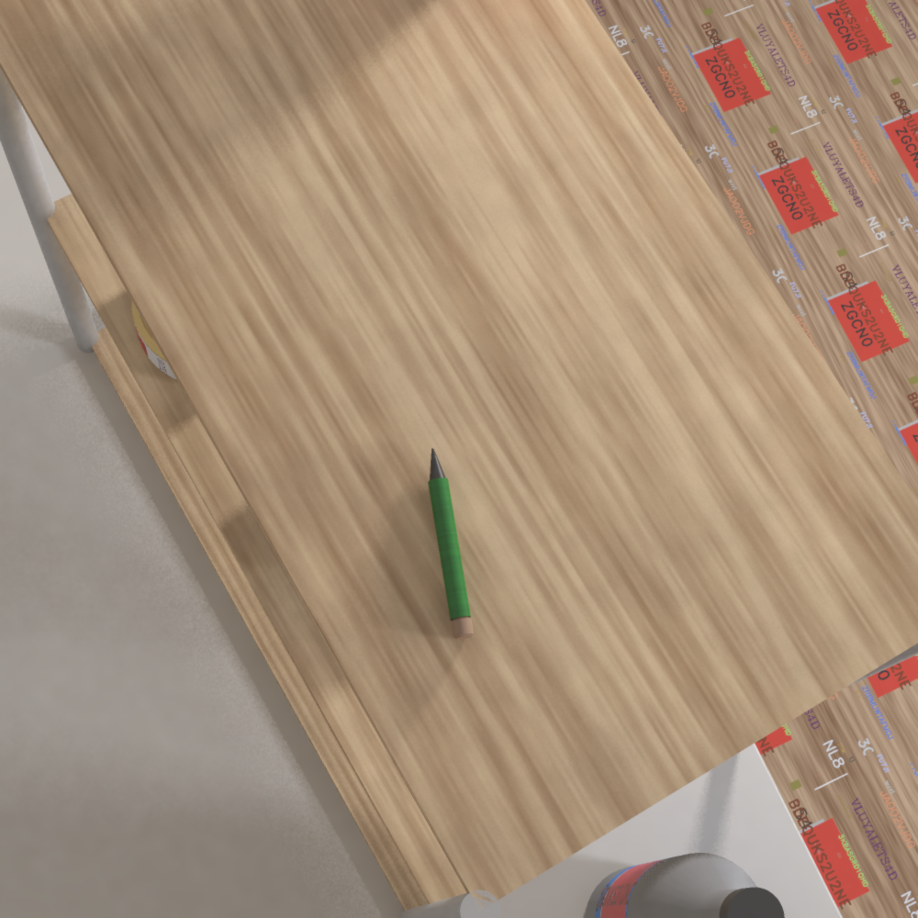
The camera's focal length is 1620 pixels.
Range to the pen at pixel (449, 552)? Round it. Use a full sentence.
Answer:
Relative to the camera, the pen at pixel (449, 552) sits at a depth of 0.71 metres.
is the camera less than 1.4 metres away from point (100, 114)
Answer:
yes
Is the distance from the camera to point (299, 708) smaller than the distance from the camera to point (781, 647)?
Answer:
no
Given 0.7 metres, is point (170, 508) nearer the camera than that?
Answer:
no
